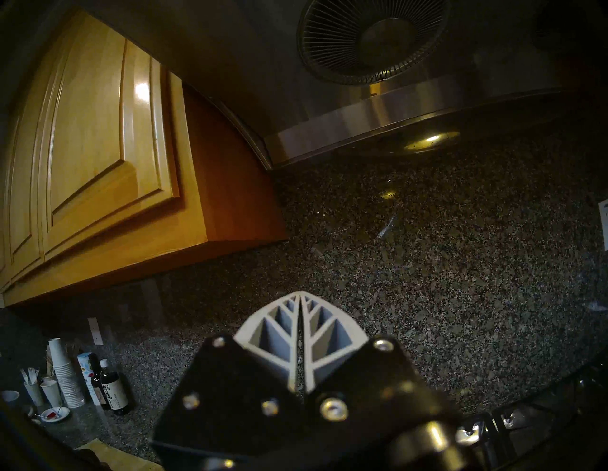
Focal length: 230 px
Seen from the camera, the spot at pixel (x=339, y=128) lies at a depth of 43 cm.
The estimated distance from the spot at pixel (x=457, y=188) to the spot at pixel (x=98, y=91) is 67 cm.
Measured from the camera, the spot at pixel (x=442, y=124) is 40 cm away.
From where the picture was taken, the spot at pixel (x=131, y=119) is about 28 cm away.
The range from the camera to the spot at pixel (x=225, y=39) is 23 cm.
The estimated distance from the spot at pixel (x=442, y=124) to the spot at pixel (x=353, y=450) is 51 cm.
